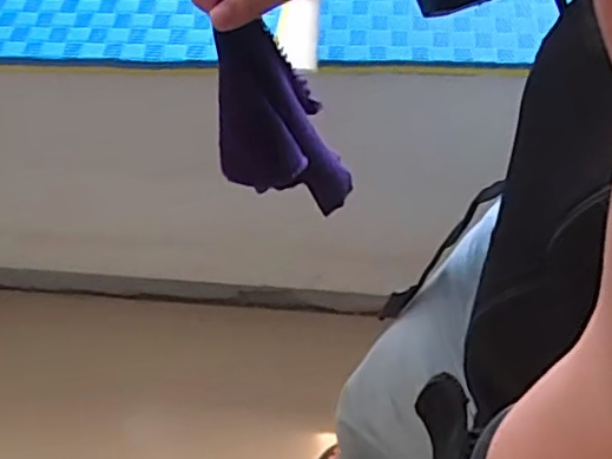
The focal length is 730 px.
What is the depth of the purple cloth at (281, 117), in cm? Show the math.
Edges: (242, 26), (327, 216)
Physical span: about 14.7 cm
Span in pixels = sqrt((327 - 242)^2 + (216 - 26)^2) = 208 px
Depth = focal length * physical span / span in pixels = 730 * 14.7 / 208 = 51.6 cm
